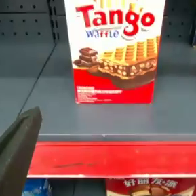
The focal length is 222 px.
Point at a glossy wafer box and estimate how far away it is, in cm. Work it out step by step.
Pixel: (114, 50)
Edges: (70, 52), (159, 52)
Span in the image = 159 − 70 = 89 px
Physical span ≈ 9.5 cm
Distance from the camera = focal length × physical span / span in the image = 222 × 9.5 / 89 = 23.7 cm
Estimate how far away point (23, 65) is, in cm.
37.5
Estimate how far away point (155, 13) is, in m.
0.215
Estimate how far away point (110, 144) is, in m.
0.229
